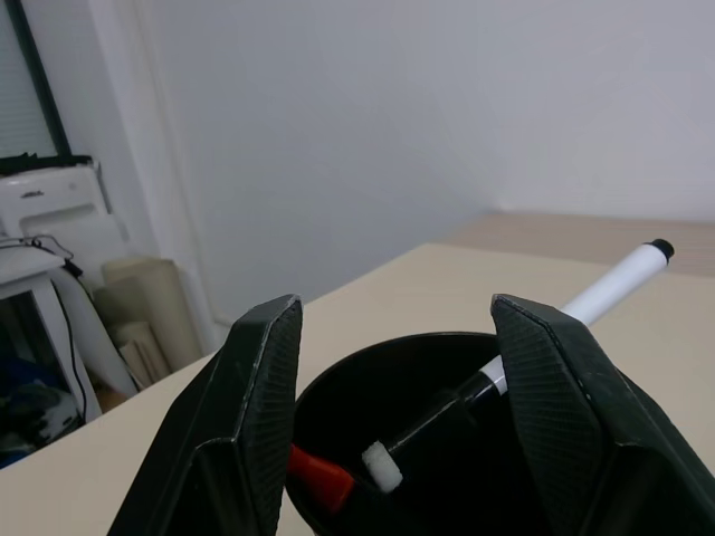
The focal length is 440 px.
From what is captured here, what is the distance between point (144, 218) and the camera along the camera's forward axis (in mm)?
1203

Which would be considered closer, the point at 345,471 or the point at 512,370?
the point at 512,370

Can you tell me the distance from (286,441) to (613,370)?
5.5 cm

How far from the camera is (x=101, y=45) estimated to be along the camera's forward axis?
3.453 feet

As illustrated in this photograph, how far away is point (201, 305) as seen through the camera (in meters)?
1.331

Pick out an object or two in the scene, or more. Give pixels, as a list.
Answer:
- red-orange marker (318, 477)

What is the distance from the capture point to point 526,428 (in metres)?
0.081

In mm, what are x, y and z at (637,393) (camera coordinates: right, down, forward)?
(41, 18, 63)

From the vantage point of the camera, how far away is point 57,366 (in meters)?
0.981

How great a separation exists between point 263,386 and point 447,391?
134 millimetres

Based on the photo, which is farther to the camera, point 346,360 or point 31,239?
point 31,239

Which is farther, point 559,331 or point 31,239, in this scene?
point 31,239

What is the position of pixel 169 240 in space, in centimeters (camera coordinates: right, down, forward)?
(-52.7, -8.4, 122.8)

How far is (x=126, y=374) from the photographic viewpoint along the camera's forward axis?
113.6 cm

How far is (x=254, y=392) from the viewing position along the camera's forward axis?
0.065 metres

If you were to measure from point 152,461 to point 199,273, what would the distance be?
1324 millimetres

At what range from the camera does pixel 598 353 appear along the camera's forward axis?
0.070 meters

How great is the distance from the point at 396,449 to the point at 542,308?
119 millimetres
